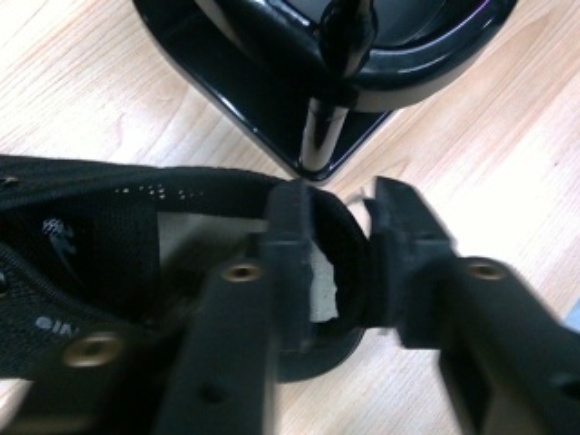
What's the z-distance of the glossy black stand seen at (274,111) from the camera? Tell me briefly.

Around 22.0cm.

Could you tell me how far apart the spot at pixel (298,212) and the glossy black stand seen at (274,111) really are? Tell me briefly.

I get 13.8cm.

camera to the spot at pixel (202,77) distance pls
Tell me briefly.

Its depth is about 22.3cm.

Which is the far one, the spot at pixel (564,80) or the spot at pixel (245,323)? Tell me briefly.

The spot at pixel (564,80), I'd say.

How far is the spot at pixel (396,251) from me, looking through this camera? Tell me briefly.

It's roughly 8.6cm from the lens.

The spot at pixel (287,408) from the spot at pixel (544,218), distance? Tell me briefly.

About 18.1cm apart.

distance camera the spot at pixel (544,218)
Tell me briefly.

22.2cm.

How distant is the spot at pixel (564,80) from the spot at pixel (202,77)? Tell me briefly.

Straight line: 22.7cm.

